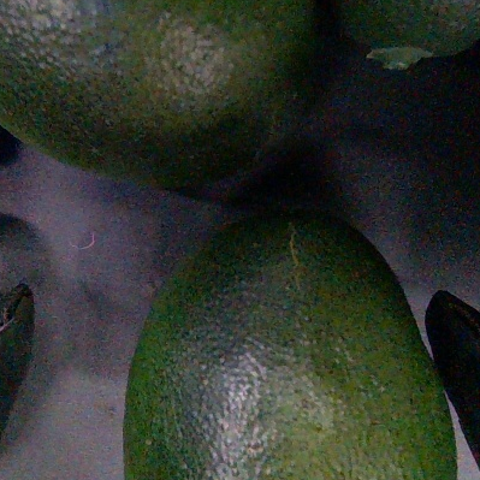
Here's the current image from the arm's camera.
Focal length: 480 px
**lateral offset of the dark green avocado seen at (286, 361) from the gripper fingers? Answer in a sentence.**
Relative to the jaws, the side-to-side position of the dark green avocado seen at (286, 361) is 6 millimetres to the right.

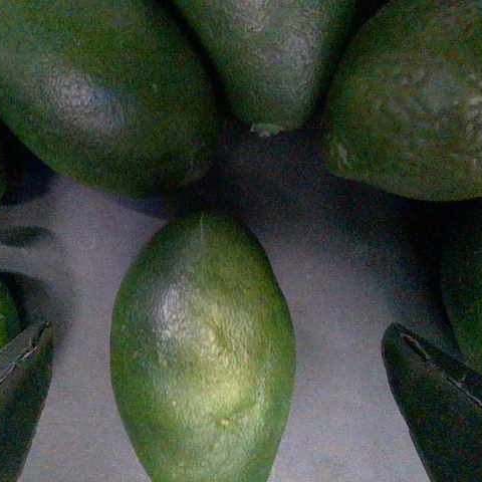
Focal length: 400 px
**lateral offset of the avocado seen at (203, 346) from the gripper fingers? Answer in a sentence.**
Relative to the jaws, the side-to-side position of the avocado seen at (203, 346) is 3 millimetres to the left.

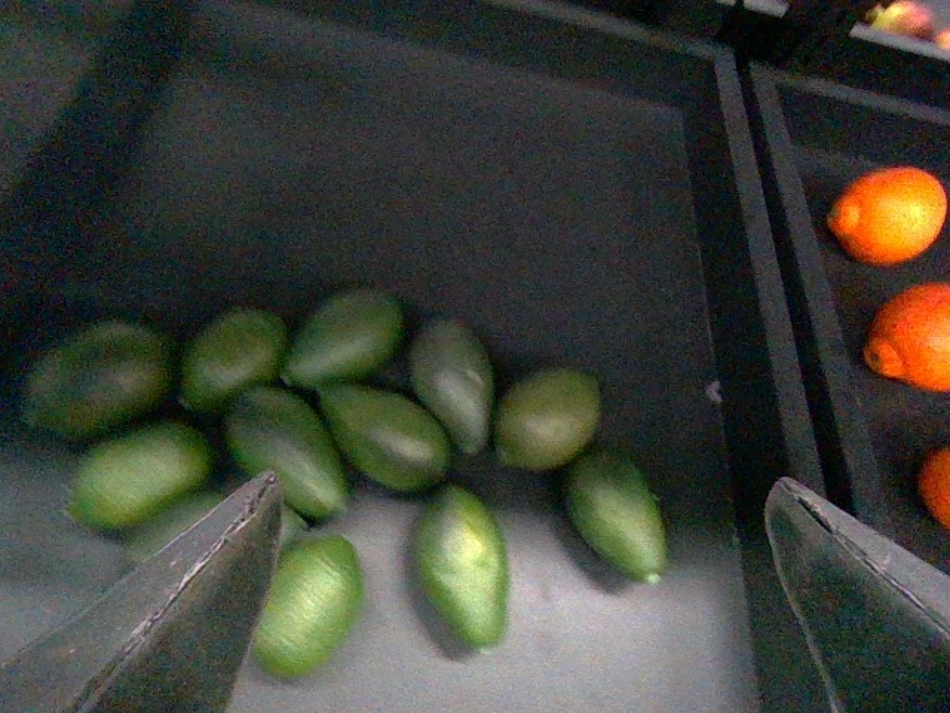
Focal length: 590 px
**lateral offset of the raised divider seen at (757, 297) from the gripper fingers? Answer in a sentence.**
Relative to the jaws, the side-to-side position of the raised divider seen at (757, 297) is 222 millimetres to the right.

